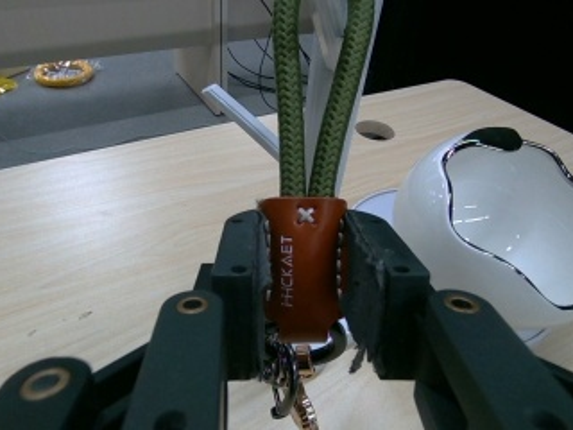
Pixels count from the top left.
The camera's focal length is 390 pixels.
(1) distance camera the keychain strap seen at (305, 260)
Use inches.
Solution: 3.6 in
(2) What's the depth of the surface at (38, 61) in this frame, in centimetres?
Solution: 119.2 cm
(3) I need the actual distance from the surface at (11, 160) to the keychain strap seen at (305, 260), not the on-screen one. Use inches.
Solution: 59.6 in
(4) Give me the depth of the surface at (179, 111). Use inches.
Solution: 63.6 in
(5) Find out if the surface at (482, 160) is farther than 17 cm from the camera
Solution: yes
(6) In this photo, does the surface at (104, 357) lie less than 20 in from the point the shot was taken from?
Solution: yes
